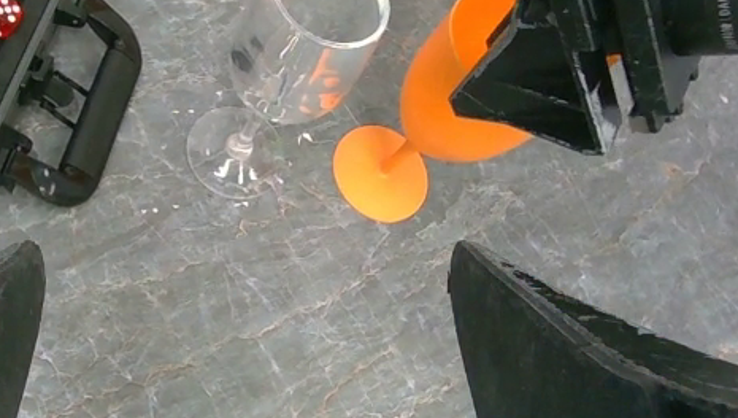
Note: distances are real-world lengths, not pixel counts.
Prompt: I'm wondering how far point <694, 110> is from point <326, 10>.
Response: 46.2 centimetres.

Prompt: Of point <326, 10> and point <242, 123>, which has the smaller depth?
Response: Point <326, 10>.

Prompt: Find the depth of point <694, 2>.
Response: 23.7 centimetres.

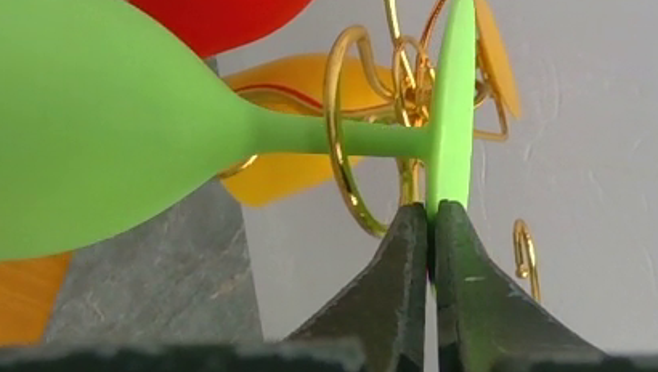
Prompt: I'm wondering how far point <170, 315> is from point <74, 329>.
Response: 9.6 centimetres.

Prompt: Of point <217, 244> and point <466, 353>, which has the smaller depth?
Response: Point <466, 353>.

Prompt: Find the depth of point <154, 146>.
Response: 14.6 centimetres.

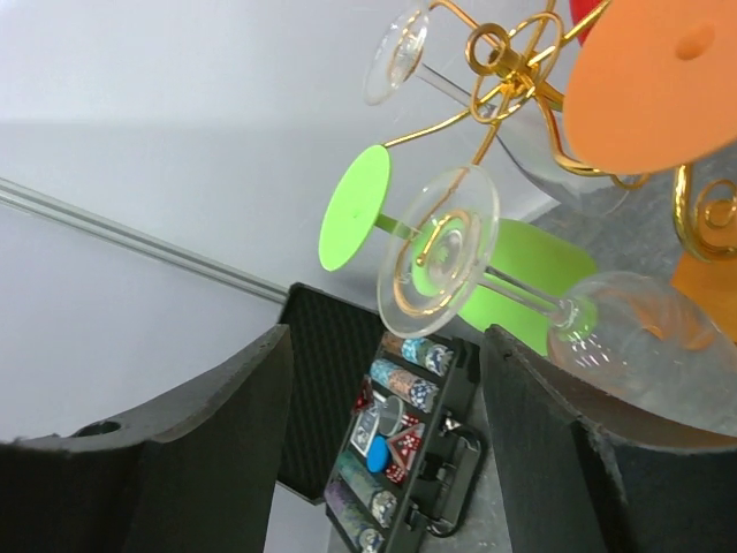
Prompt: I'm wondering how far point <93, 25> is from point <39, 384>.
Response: 54.5 centimetres.

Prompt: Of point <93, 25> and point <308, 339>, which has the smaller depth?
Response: Point <93, 25>.

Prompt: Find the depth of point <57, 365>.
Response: 81.8 centimetres.

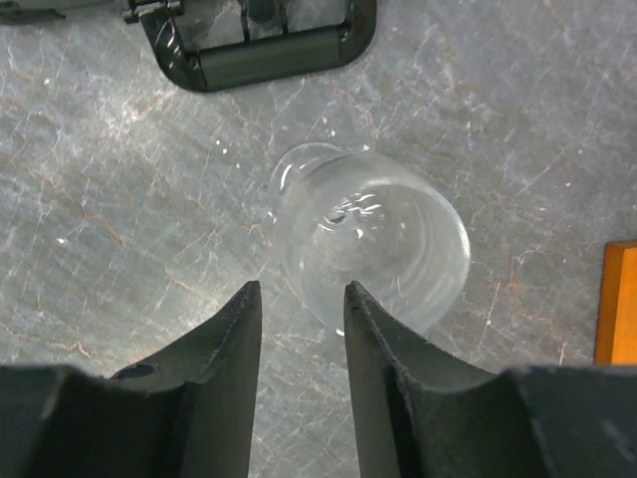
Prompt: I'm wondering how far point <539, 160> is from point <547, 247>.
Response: 7.1 centimetres.

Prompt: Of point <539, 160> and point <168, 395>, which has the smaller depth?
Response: Point <168, 395>.

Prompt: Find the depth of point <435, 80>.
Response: 30.8 centimetres.

